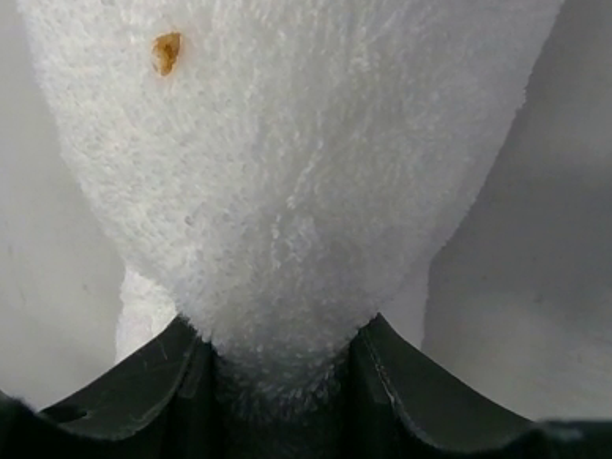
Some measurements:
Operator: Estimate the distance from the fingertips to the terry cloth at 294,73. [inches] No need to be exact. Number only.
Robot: 3
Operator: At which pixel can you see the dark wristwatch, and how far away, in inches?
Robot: Not in frame.
